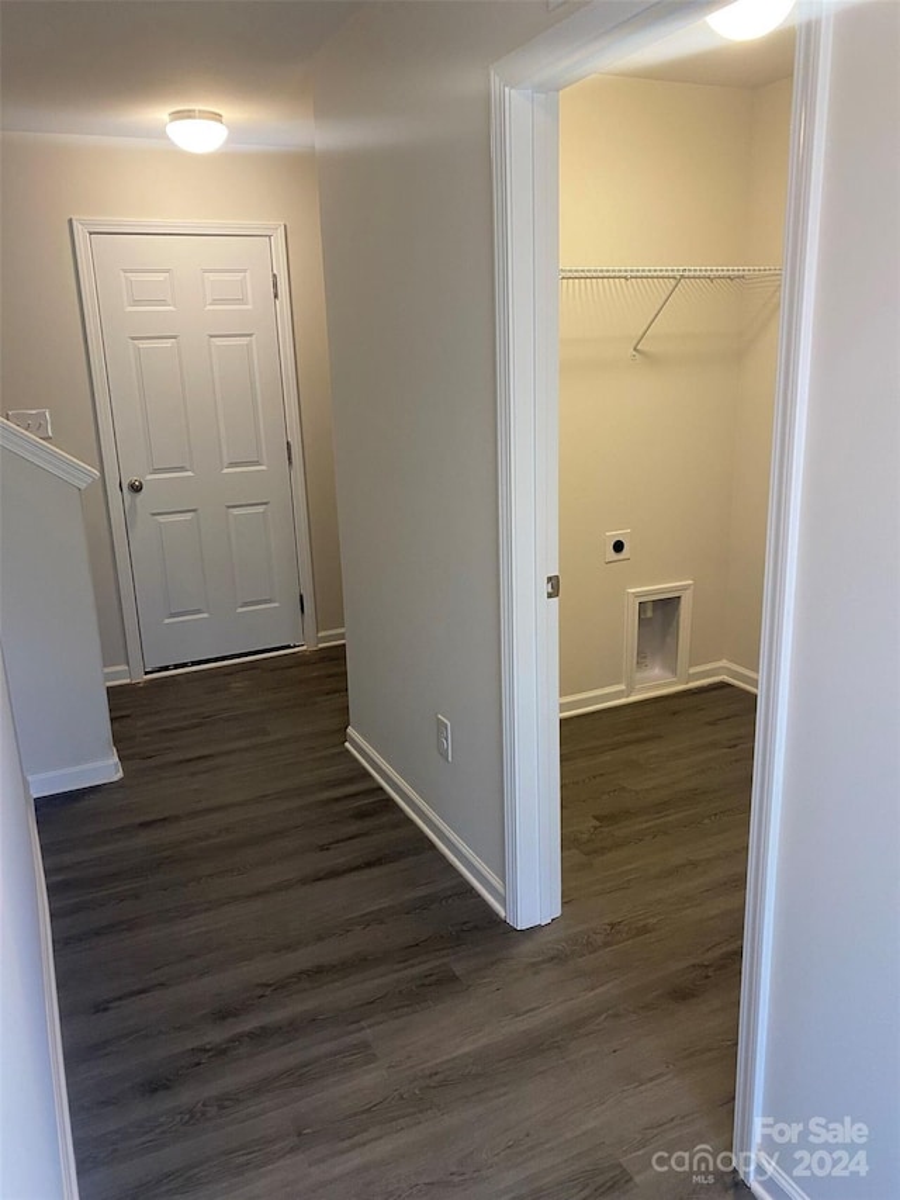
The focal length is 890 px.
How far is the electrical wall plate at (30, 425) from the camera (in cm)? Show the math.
Edge pixels: (6, 419), (51, 419)
True span ≈ 20.2 cm
Apparent span = 51 − 6 = 45 px
Depth = focal length × true span / apparent span = 890 × 20.2 / 45 = 399.5 cm
